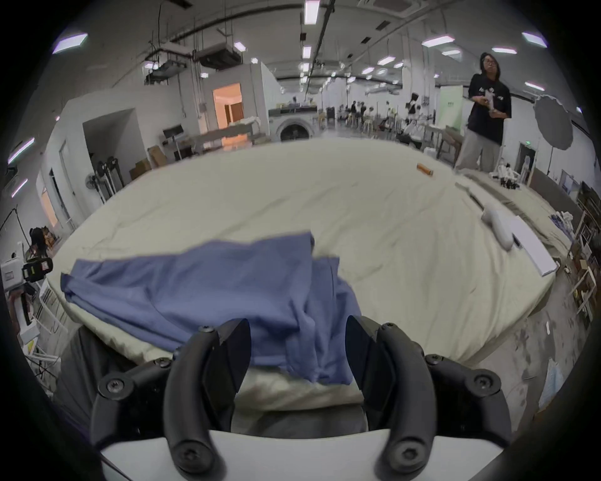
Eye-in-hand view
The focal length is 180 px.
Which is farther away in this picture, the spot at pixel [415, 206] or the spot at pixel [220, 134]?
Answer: spot at pixel [220, 134]
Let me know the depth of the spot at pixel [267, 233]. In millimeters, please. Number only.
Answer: 288
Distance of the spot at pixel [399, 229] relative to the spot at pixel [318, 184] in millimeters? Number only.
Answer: 229
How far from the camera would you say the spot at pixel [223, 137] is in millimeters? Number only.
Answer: 1822
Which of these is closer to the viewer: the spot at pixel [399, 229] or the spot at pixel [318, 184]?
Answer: spot at pixel [399, 229]
